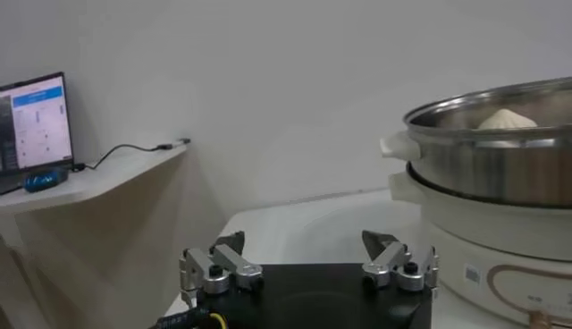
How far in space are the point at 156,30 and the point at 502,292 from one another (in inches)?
31.07

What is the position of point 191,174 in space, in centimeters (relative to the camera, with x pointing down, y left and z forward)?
(2.0, 25.9, 78.2)

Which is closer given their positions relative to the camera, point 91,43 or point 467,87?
point 467,87

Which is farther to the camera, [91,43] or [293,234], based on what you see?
[91,43]

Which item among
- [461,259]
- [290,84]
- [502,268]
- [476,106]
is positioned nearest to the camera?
[502,268]

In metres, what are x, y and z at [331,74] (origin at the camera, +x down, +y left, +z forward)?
(-0.211, -0.096, 0.668)

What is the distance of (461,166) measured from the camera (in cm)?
29.2

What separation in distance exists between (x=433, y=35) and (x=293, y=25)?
0.989 feet

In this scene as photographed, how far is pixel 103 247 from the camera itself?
0.88 metres

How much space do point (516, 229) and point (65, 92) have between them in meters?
0.93

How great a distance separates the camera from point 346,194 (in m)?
0.75

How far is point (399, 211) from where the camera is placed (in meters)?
0.61

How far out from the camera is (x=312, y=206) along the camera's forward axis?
0.73 m

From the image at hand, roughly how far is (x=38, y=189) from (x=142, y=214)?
33.9 centimetres

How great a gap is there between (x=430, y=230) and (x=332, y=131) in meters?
0.39

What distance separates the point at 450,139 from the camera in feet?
0.96

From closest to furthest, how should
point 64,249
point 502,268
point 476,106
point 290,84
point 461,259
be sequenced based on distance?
point 502,268, point 461,259, point 476,106, point 290,84, point 64,249

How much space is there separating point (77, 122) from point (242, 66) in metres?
0.47

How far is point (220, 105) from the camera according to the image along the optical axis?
71.8cm

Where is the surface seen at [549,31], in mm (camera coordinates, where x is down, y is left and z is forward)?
(-275, -529, 591)

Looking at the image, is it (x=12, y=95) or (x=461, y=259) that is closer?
(x=461, y=259)

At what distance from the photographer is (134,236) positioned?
0.86 metres

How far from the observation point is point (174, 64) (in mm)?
699
